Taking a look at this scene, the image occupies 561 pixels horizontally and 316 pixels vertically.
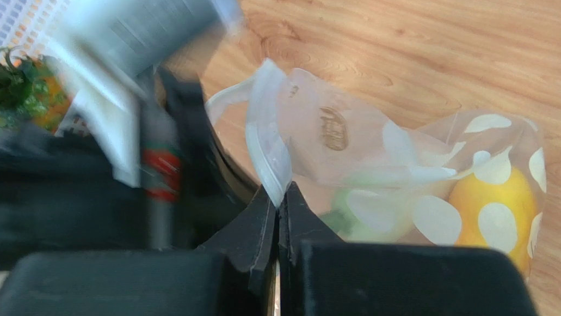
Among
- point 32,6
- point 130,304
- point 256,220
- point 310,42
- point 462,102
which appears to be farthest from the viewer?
point 32,6

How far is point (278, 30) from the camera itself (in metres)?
0.382

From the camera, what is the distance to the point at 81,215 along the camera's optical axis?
0.122 metres

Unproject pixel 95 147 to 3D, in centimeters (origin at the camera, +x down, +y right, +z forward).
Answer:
(-0.4, -6.8, 12.8)

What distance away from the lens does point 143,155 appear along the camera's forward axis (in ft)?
0.377

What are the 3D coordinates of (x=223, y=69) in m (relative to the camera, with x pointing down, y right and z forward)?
(-0.101, -0.065, 0.398)

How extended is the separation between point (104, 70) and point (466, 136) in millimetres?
278

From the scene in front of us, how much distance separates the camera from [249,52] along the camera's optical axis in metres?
0.390

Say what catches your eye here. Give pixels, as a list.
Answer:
- yellow lemon (494, 209)

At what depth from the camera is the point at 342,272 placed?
33 mm

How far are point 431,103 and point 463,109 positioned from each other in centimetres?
2.7

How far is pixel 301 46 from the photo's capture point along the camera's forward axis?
0.370 meters

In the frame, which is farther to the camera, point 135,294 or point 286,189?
point 286,189

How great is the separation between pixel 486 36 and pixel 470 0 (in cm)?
3.9

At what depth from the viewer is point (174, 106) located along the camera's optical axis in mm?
127

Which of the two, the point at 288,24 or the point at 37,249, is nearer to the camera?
the point at 37,249

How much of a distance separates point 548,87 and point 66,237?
13.71 inches

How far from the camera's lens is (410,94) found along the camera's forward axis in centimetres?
32.2
